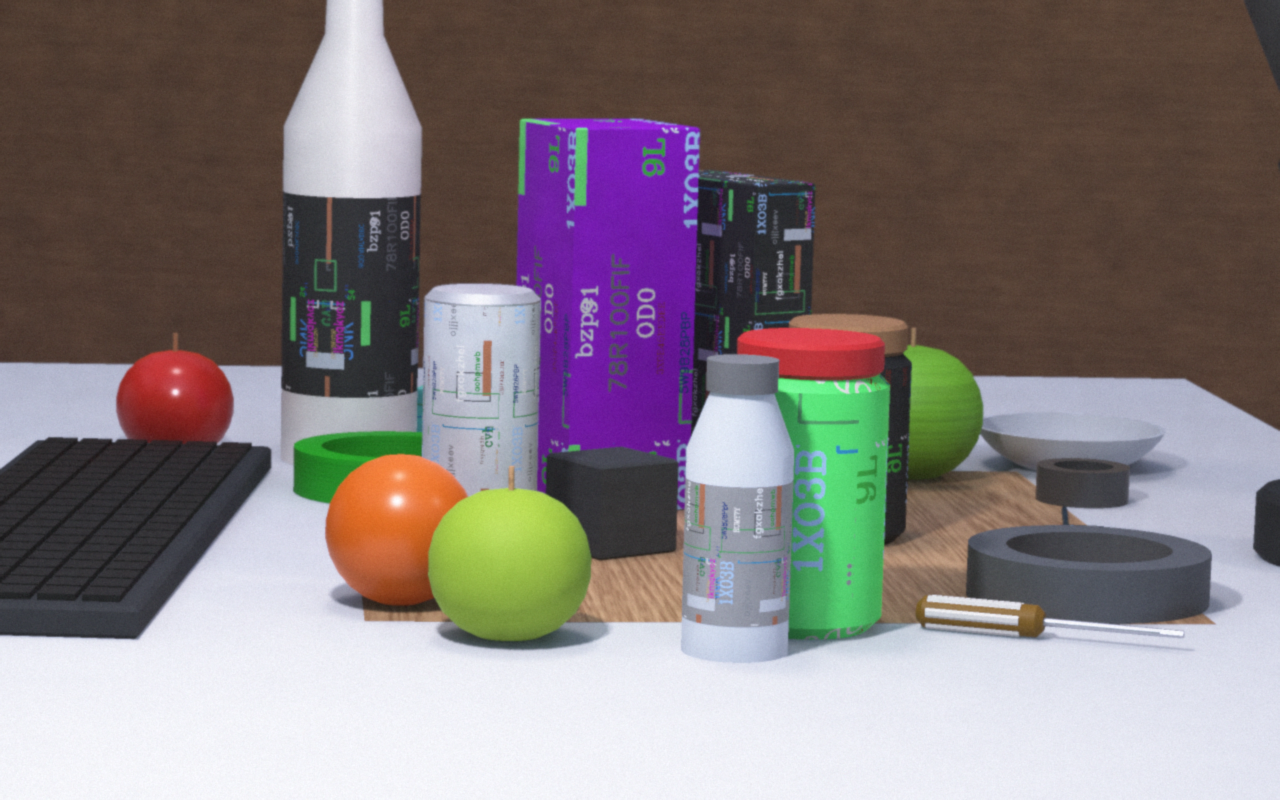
Of the keyboard at (111, 528) and the bowl at (1037, 428), the shallower in depth is the keyboard.
Of point (926, 405) and point (793, 471), the shallower in depth is point (793, 471).
Of the bottle at (738, 517) and point (978, 503), the shallower in depth is the bottle at (738, 517).
Of point (760, 462) and point (1085, 97), the shallower in depth is point (760, 462).
